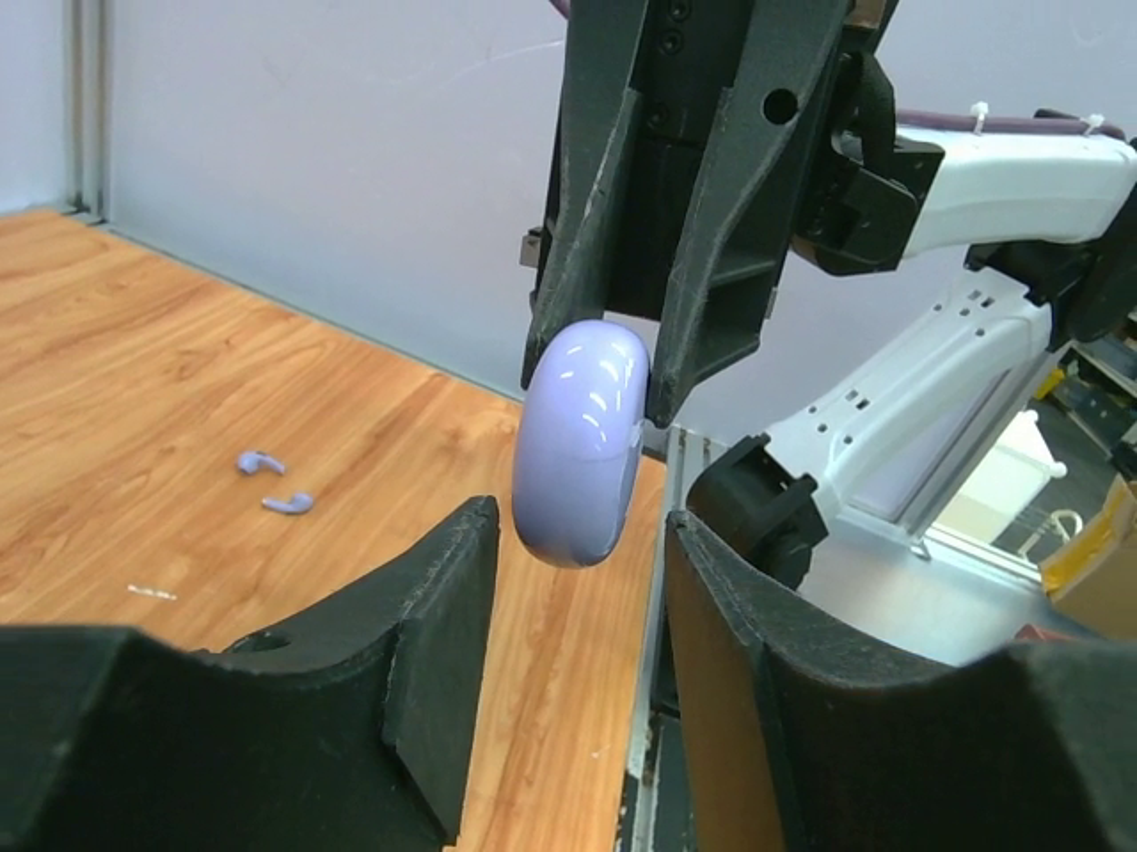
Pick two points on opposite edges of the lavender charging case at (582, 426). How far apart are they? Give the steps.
True size ~ 4.5 cm
Edges: (555, 562), (603, 322)
Size in pixels = sqrt((603 - 555)**2 + (562 - 322)**2) = 245 px
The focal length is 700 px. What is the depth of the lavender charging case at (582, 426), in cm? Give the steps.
Depth = focal length * true size / size in pixels = 700 * 4.5 / 245 = 12.9 cm
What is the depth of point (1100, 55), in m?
0.591
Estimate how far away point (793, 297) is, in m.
0.728
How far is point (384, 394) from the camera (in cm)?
65.3
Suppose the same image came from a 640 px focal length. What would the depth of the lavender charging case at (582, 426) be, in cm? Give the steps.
Depth = focal length * true size / size in pixels = 640 * 4.5 / 245 = 11.8 cm
